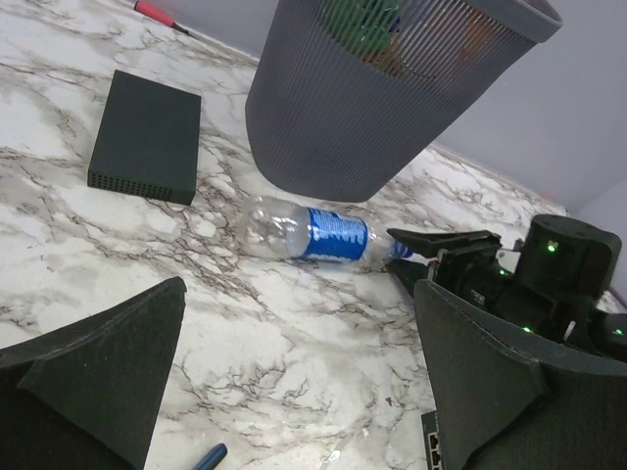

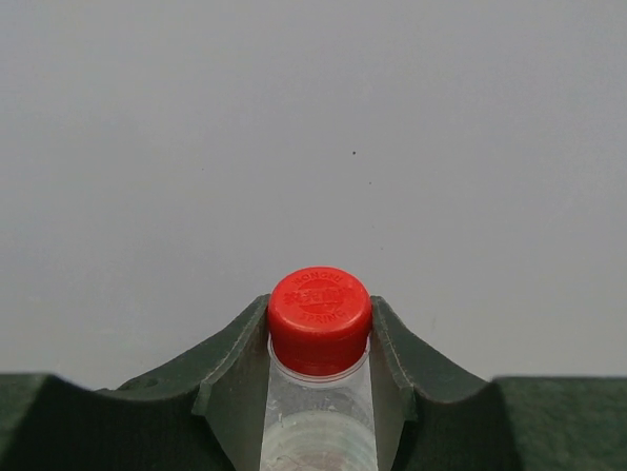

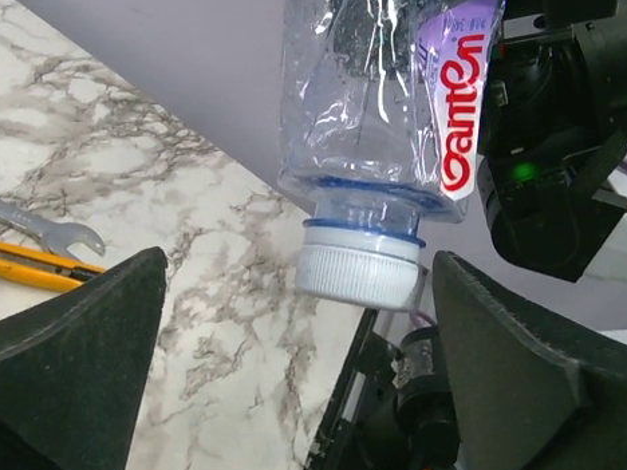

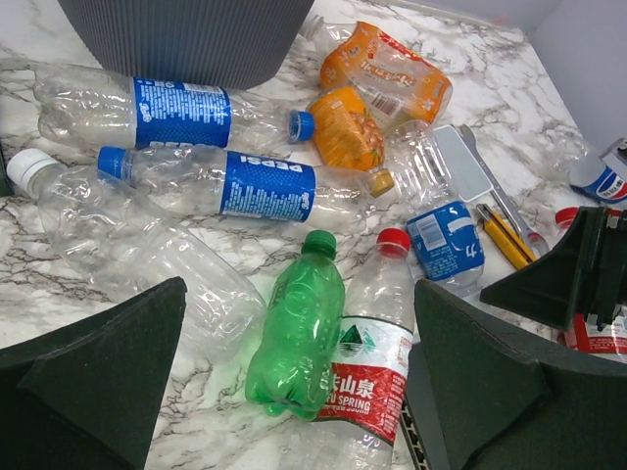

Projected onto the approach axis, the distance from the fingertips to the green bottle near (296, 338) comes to 4.0cm.
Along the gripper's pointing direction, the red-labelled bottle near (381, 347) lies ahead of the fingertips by 4.3cm.
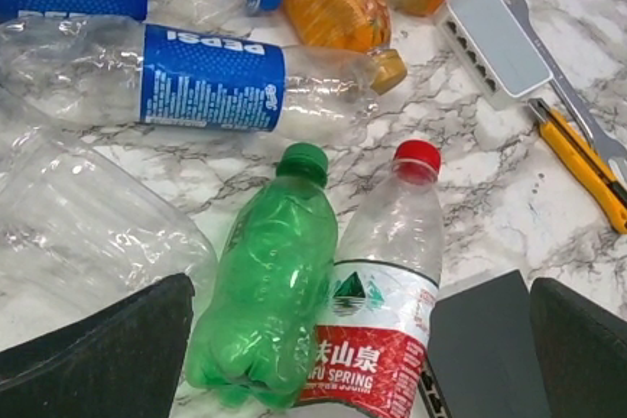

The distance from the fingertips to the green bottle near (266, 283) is 13.8cm.
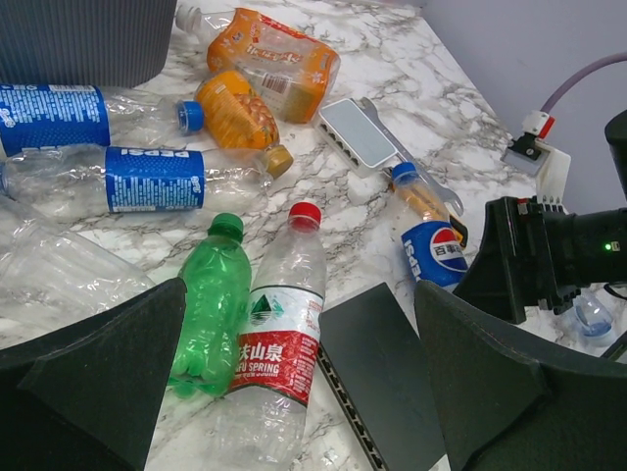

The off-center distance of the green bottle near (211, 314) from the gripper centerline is 6.8cm left.
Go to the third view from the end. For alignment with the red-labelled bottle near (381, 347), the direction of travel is right.
